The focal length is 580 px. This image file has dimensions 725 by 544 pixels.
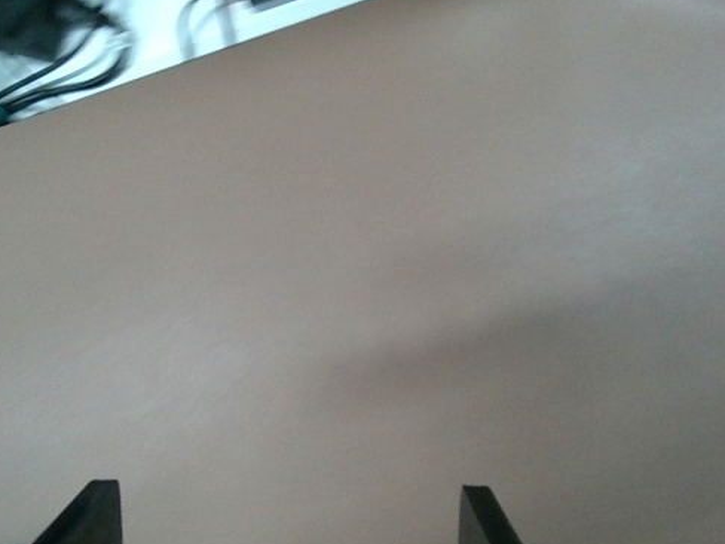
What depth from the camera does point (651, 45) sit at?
1.488ft

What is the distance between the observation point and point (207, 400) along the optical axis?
1.368 ft

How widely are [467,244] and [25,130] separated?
349 millimetres

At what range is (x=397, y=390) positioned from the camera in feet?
1.387

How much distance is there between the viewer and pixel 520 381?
0.427 metres

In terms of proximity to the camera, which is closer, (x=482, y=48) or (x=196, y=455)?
(x=196, y=455)

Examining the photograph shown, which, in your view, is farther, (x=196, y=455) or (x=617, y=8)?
(x=617, y=8)

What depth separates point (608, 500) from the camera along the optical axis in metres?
0.421

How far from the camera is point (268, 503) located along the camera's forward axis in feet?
1.350

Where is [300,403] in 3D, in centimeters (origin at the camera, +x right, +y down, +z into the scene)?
(-4.6, 9.7, 41.9)

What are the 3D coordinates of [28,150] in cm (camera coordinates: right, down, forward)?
(-25.7, -9.3, 43.0)

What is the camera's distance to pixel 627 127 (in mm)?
447

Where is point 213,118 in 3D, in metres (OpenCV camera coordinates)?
(-0.114, -0.117, 0.438)

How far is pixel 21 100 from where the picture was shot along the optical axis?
43.2cm

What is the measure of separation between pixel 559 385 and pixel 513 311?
6.4cm

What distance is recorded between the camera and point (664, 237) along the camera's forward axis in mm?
440

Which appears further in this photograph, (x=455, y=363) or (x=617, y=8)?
(x=617, y=8)

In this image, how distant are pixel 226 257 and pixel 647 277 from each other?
312 mm

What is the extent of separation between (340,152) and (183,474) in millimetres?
268

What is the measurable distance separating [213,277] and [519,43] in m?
0.291

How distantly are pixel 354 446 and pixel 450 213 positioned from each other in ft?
0.613
